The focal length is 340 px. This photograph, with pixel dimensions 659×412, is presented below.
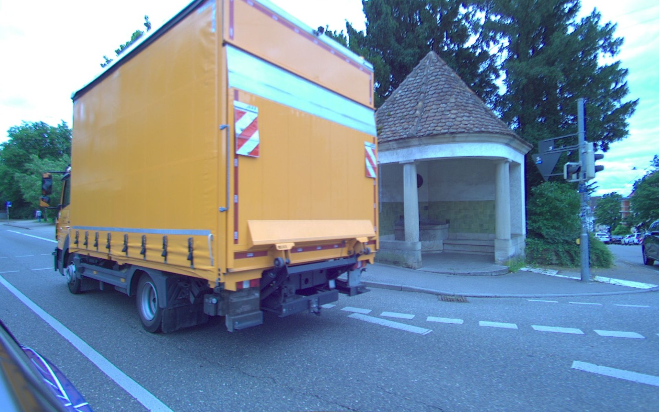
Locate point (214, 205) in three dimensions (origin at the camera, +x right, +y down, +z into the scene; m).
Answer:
(-0.98, 0.01, 3.04)

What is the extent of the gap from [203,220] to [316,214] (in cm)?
116

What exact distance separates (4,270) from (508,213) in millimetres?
12764

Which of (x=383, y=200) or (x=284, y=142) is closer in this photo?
(x=284, y=142)

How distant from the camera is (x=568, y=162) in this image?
25.3 ft

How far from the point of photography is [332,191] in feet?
9.49

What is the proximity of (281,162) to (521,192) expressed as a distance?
9619 mm

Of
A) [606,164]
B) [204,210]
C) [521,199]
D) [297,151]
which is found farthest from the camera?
[521,199]

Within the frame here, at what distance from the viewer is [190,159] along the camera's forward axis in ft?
11.0

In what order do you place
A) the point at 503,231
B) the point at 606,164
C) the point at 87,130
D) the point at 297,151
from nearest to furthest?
the point at 297,151 → the point at 87,130 → the point at 606,164 → the point at 503,231

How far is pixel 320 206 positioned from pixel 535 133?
10798 millimetres

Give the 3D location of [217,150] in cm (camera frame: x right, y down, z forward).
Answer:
(-97, -48, 308)

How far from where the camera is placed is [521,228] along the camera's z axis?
10.00 metres

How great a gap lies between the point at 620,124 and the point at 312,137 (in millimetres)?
14083

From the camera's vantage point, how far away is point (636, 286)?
7.38 meters

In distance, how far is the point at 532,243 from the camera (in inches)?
403

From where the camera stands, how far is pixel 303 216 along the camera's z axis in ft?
8.65

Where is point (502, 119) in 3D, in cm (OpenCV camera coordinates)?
(453, -210, 872)

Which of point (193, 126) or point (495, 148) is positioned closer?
point (193, 126)

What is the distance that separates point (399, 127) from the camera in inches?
155

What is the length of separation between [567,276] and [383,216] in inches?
286

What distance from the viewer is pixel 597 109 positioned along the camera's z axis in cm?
1126
